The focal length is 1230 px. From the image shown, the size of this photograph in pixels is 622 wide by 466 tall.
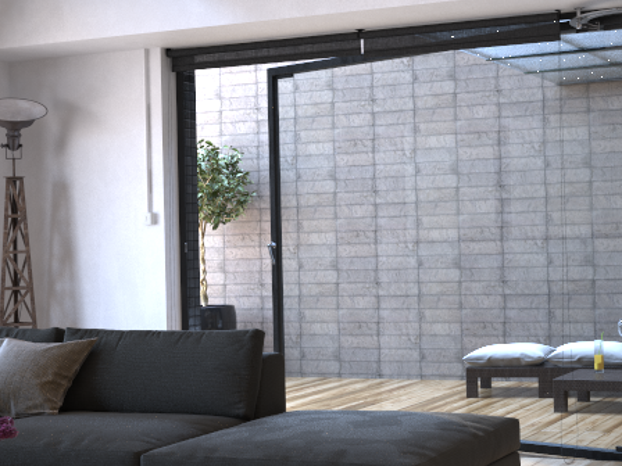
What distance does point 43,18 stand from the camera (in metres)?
6.31

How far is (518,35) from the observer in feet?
18.3

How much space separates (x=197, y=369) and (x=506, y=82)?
213cm

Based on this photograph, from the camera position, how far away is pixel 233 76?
32.9ft

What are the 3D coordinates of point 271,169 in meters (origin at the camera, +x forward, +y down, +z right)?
(7.14, -0.36, -0.22)

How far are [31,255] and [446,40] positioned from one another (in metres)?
2.62

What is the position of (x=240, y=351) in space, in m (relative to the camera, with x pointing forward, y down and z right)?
(4.91, 0.47, -0.27)

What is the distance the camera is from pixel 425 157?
6.33 m

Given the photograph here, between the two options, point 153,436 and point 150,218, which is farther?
point 150,218

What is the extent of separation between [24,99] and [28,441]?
265 centimetres

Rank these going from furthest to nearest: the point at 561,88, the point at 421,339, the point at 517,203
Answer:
the point at 421,339
the point at 517,203
the point at 561,88

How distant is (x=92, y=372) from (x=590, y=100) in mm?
2515

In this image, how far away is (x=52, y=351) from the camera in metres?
5.18

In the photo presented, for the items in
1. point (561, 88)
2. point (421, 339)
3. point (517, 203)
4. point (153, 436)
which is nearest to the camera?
point (153, 436)

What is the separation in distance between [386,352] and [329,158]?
1.13 m

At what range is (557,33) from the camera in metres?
5.50

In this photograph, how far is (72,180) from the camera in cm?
674

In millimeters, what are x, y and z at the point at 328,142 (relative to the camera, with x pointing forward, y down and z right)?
(6836, -503, 99)

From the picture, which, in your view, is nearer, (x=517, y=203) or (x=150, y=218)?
(x=517, y=203)

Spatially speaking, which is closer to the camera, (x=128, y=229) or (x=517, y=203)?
(x=517, y=203)

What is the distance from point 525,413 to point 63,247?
2.63 m

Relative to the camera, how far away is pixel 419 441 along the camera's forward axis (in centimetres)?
402

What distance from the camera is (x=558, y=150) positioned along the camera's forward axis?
18.8ft
